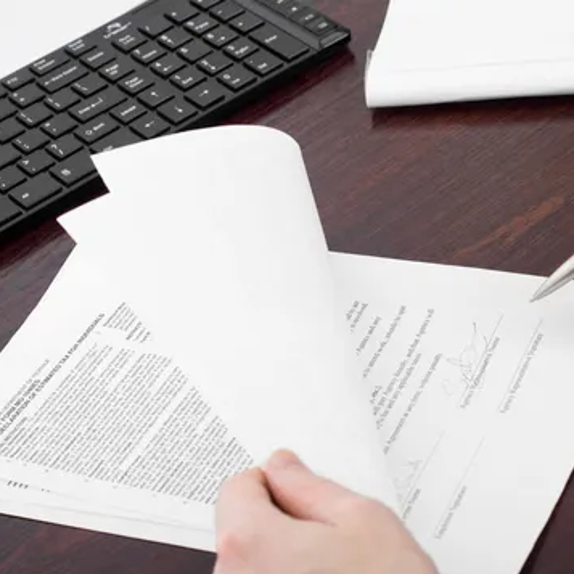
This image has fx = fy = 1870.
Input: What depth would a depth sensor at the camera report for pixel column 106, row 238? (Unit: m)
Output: 0.876
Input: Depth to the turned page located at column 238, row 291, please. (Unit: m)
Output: 0.842
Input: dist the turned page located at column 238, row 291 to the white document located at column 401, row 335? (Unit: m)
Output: 0.076
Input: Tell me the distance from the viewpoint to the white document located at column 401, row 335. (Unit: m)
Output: 0.843
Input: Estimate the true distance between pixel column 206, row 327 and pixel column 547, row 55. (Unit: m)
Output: 0.267
